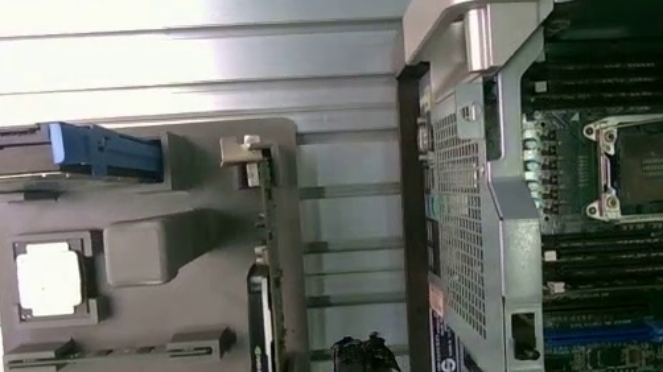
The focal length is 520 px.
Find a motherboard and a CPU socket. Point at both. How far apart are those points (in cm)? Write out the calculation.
Motherboard: at (645, 128), depth ~ 36.2 cm
CPU socket: at (655, 158), depth ~ 36.3 cm
Offset in the image plane ~ 2.3 cm
Depth offset = 36.3 - 36.2 = 0.1 cm
Total distance = sqrt(offset in the image plane**2 + depth offset**2) = sqrt(2.3**2 + 0.1**2) = 2.3 cm
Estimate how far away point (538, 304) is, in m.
0.214
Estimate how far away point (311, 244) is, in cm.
37.9
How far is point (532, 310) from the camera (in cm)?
21.4
